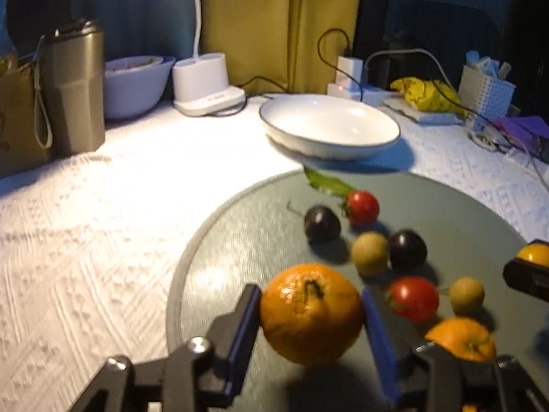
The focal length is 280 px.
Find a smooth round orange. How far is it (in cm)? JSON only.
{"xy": [311, 306], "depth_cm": 9.9}
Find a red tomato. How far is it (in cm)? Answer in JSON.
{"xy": [413, 298], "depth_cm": 14.3}
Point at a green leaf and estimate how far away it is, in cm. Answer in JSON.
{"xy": [323, 183], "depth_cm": 25.8}
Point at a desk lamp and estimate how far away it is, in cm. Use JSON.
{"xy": [202, 91], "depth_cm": 38.6}
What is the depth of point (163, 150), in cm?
28.3
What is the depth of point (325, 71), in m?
0.47
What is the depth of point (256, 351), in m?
0.14
